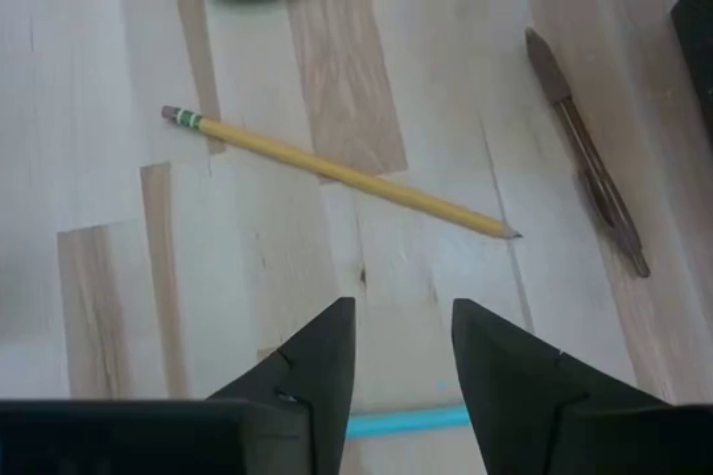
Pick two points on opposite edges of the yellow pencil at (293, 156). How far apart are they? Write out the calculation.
Real size ≈ 19.3 cm
Opposite edges: (162, 110), (519, 236)
Size in pixels = √((519 − 162)² + (236 − 110)²) = 379 px
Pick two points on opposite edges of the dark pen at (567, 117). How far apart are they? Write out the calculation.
Real size ≈ 14.3 cm
Opposite edges: (526, 31), (642, 276)
Size in pixels = √((642 − 526)² + (276 − 31)²) = 271 px
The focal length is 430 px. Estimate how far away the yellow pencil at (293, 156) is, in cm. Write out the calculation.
Distance = focal length × real size / size in pixels = 430 × 19.3 / 379 = 21.9 cm
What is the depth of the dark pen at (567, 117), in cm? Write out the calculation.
Distance = focal length × real size / size in pixels = 430 × 14.3 / 271 = 22.7 cm
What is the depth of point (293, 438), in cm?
5.0
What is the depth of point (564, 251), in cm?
21.7
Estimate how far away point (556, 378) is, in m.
0.07
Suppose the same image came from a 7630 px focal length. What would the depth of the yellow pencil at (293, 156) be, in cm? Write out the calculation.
Distance = focal length × real size / size in pixels = 7630 × 19.3 / 379 = 388.5 cm
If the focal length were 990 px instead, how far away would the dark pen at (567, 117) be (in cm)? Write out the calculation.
Distance = focal length × real size / size in pixels = 990 × 14.3 / 271 = 52.2 cm
